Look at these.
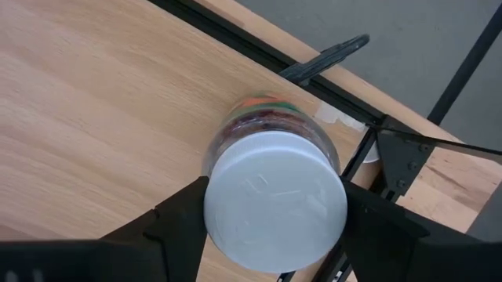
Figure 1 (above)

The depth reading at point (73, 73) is 19.0 cm.
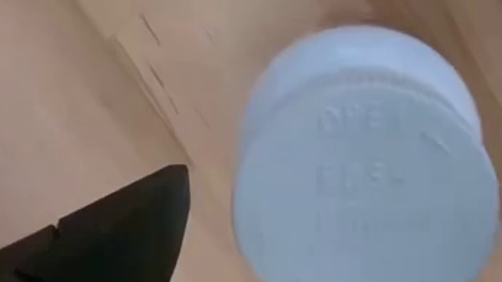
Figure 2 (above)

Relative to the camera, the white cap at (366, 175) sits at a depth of 8.4 cm.
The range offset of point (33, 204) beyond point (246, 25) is 4.9 cm.
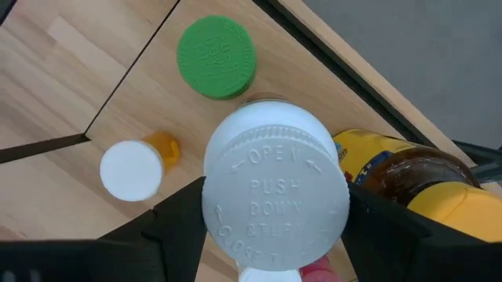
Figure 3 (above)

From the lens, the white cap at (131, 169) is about 18.1 cm away.
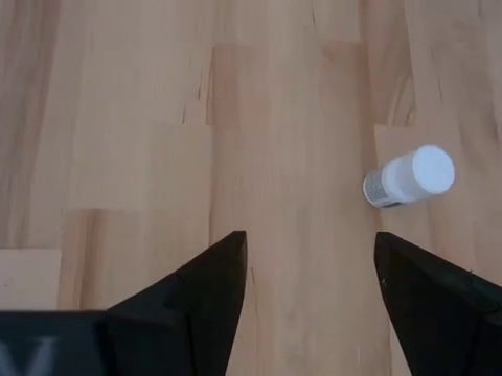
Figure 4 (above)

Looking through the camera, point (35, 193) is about 23.4 cm away.
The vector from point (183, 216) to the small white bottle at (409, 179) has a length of 15.8 cm.
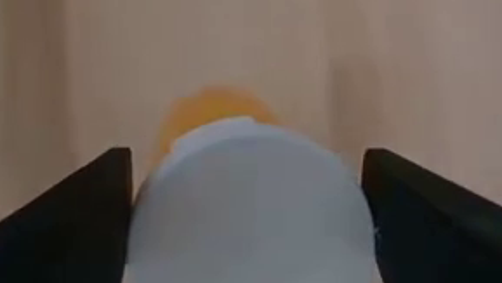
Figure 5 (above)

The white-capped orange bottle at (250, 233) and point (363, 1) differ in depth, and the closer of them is the white-capped orange bottle at (250, 233).
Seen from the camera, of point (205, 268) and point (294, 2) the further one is point (294, 2).
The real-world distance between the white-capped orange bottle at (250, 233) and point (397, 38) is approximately 16.6 cm.
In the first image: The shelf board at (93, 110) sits 19.6 cm from the camera.
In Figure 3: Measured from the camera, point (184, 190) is 9.0 cm away.
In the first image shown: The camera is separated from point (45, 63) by 18.6 cm.
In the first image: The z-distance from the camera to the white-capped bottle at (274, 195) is 8.6 cm.
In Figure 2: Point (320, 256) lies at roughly 9.0 cm from the camera.
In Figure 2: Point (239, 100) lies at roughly 22.4 cm from the camera.
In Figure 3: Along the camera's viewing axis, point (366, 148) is 17.9 cm out.
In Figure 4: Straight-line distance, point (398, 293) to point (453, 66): 32.2 cm.
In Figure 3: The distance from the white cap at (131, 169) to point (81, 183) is 17.0 cm.
